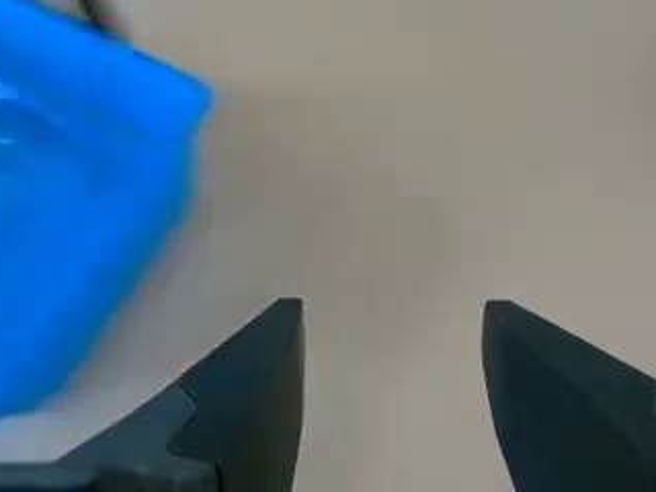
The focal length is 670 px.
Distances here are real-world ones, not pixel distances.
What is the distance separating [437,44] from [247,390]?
228 millimetres

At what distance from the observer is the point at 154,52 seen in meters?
0.275

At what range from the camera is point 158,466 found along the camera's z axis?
0.189ft

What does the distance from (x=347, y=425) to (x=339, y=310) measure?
1.51 inches

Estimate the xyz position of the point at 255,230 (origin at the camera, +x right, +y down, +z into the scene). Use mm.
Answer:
(-27, -6, 244)

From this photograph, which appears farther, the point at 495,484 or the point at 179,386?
the point at 495,484

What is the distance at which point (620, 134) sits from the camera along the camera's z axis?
0.829 ft

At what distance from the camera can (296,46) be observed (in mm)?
273

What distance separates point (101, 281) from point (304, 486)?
92 mm

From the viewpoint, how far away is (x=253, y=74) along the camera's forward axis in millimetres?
269

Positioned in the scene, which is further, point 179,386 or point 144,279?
point 144,279

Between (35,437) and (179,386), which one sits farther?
(35,437)

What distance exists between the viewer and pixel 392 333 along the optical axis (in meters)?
0.228

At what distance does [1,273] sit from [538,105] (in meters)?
0.212

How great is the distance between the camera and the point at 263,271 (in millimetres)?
238

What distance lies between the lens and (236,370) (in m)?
0.079

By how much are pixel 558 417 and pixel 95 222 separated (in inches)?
8.00

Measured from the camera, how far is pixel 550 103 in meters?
0.259

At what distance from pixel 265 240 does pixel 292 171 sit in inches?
1.17

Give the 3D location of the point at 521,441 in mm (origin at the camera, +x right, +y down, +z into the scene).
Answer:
(26, 26, 89)

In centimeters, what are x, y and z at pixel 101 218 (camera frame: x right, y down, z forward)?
(-8.4, -1.0, 24.6)
